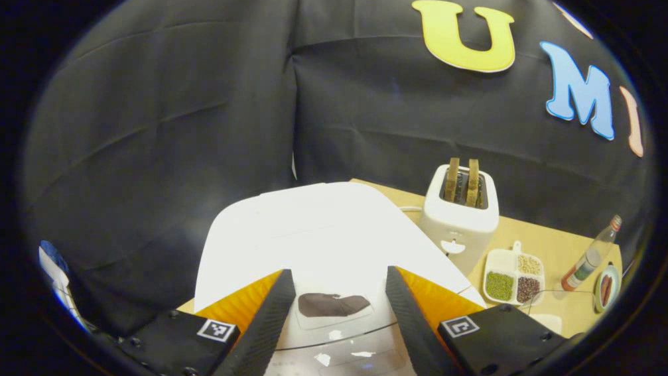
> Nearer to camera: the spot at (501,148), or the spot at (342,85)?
spot at (501,148)
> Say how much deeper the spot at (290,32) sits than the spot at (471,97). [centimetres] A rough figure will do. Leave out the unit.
14
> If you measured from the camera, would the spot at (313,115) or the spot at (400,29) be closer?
spot at (400,29)
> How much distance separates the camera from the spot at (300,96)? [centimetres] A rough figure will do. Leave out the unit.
79
